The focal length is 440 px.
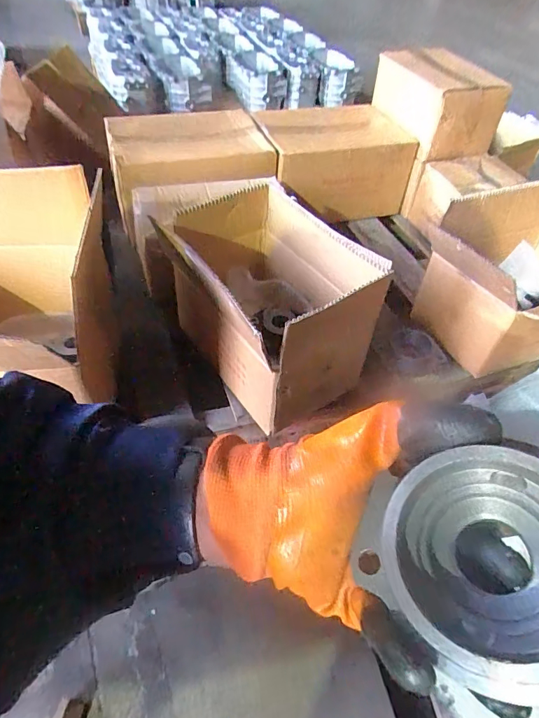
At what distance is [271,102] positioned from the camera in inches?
61.68

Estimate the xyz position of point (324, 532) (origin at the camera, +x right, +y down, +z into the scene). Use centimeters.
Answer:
(2.6, 8.3, 20.9)

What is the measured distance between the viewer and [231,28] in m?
1.708

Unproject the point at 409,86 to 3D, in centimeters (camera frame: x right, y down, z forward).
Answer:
(33.0, -64.4, 102.9)

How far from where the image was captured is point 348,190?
1.114 meters

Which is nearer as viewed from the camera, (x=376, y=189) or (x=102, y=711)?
(x=102, y=711)

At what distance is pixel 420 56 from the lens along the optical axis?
99.1 centimetres

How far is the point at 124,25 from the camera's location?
75.23 inches

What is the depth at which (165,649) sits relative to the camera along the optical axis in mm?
645

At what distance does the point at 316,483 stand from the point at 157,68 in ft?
5.609

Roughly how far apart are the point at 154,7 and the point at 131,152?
151.2cm

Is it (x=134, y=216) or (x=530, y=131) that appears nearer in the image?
(x=134, y=216)

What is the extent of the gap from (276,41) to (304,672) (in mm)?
2005

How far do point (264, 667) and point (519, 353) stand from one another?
70.5 cm

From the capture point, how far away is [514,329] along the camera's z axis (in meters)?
0.748

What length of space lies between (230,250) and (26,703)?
0.773 meters

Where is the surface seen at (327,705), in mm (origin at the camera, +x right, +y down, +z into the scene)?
(81, 479, 603)

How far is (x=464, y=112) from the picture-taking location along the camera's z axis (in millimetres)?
1011

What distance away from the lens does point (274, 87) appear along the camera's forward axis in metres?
1.522

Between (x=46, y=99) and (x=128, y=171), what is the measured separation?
0.601 meters

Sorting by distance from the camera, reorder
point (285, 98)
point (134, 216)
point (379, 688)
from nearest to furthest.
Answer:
point (379, 688), point (134, 216), point (285, 98)

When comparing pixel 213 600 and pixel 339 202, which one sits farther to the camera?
pixel 339 202

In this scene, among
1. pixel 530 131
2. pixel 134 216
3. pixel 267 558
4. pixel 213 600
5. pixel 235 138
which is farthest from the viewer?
pixel 530 131
